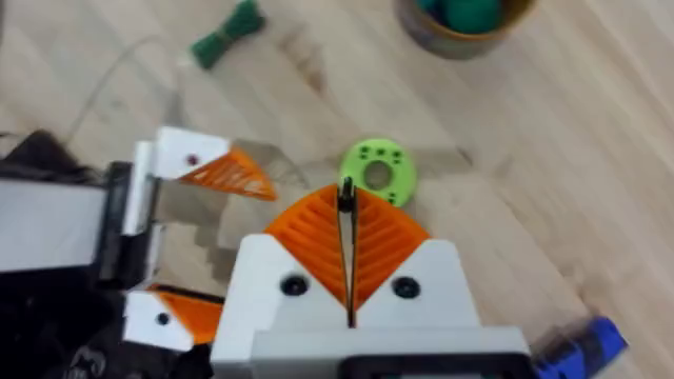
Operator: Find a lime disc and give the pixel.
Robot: (376, 172)
